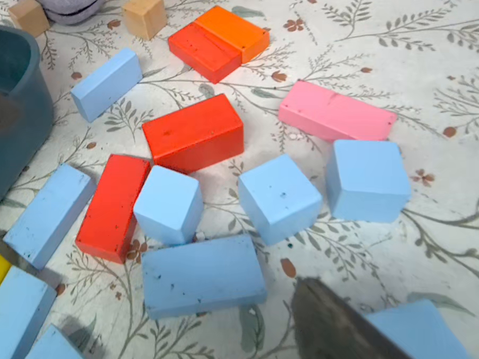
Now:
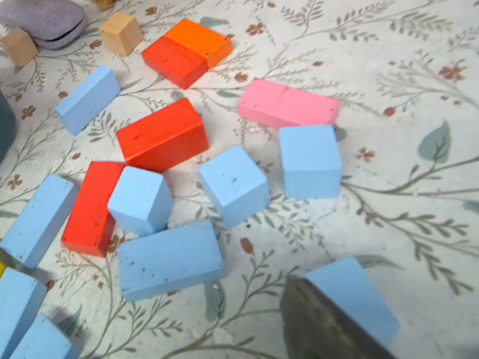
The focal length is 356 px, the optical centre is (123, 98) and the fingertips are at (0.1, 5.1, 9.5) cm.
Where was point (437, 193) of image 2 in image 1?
out of view
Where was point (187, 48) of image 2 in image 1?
[219, 38]
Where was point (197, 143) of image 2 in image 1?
[232, 145]
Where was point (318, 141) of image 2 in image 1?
[383, 161]
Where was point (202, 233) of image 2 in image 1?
[240, 250]
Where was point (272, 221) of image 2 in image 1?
[318, 243]
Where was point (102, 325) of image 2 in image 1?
[120, 343]
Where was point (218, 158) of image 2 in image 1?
[263, 167]
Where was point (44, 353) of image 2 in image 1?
out of view
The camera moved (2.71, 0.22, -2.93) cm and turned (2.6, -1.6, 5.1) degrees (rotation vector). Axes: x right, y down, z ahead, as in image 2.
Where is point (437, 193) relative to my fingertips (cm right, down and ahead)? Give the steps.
Match in image 1: out of view, so can't triangulate
Depth by eye ≈ 19.7 cm
Right of the camera ≈ 17.5 cm
Down from the camera ≈ 5.0 cm
From the fingertips = (right, down, depth) - fingertips = (17.5, 5.0, 19.7) - (0.1, 5.1, 9.5) = (17.4, -0.1, 10.2) cm
Is that point where the fingertips would close? no
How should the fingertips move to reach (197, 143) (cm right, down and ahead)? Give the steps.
Match in image 1: (232, 145)
Lens distortion: small
Without the rotation = (232, 145) rotated by (-2.6, 1.6, -5.1) degrees = (248, 152)
Shift in x = 248 - 197 = 51 px
Pixels from centre = 248 - 123 = 125 px
Depth = (focal length * move right - pixels from centre * move ahead) / shift = (356 * 2.71 - 125 * (-2.93)) / 51 = (964.76 - (-366.25)) / 51 = 1331.01 / 51 = 26.1 cm
Right of the camera ≈ 5.4 cm
Down from the camera ≈ 3.1 cm
From the fingertips = (right, down, depth) - fingertips = (5.4, 3.1, 26.1) - (0.1, 5.1, 9.5) = (5.3, -2.0, 16.6) cm
Is that point where the fingertips would close? no
